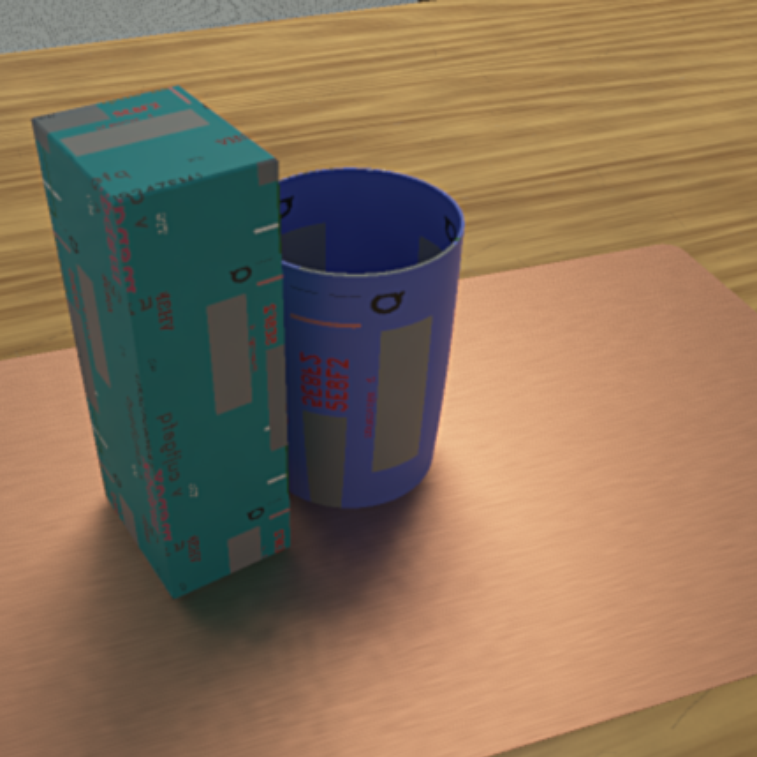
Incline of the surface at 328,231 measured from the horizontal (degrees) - 90 deg
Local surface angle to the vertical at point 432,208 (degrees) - 0 deg
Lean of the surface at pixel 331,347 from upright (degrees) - 0 deg
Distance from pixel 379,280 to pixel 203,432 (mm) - 81 mm
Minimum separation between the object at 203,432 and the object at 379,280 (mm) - 11 mm
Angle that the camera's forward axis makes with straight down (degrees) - 53 deg
